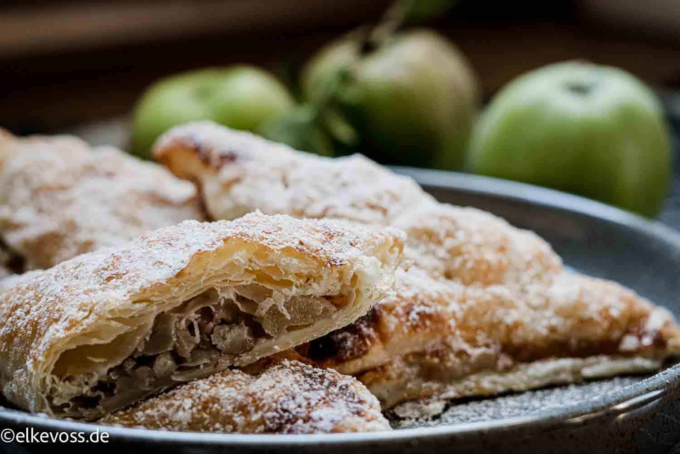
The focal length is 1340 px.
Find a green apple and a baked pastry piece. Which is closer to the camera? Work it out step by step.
Green apple: pixel (578, 135), depth ≈ 51.6 cm
Baked pastry piece: pixel (262, 402), depth ≈ 29.8 cm
Depths: 29.8 < 51.6
Closer to the camera: baked pastry piece
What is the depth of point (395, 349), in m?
0.336
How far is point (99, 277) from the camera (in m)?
0.308
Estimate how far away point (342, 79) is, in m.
0.576
